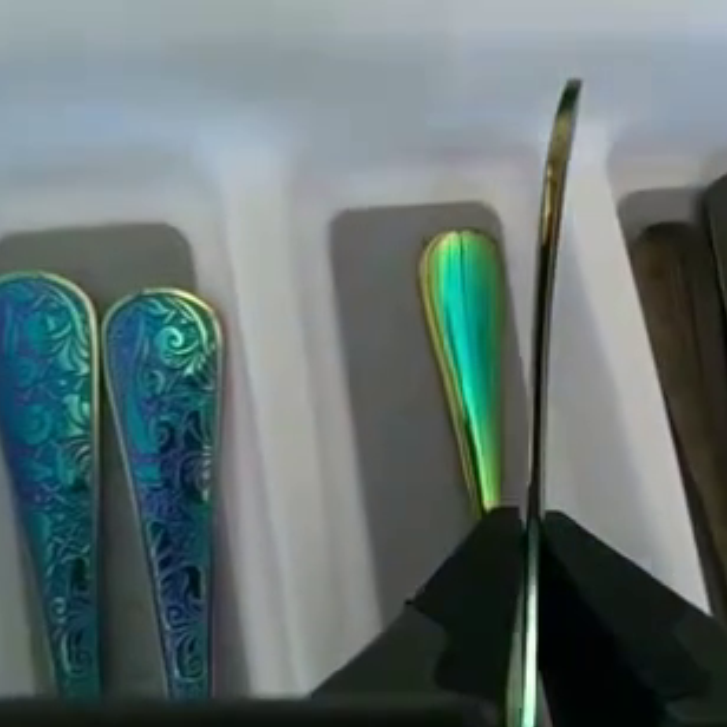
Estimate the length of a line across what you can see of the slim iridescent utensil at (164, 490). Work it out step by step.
True span ≈ 6.6 cm
Edges: (164, 289), (164, 671)
Apparent span = 671 - 289 = 382 px
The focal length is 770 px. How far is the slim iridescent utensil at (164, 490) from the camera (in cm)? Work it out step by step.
Distance from the camera = focal length · true span / apparent span = 770 · 6.6 / 382 = 13.3 cm
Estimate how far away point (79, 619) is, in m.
0.13
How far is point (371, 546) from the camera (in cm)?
14.3
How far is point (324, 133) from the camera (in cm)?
12.8
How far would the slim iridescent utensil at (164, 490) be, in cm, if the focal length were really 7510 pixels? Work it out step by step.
Distance from the camera = focal length · true span / apparent span = 7510 · 6.6 / 382 = 129.8 cm
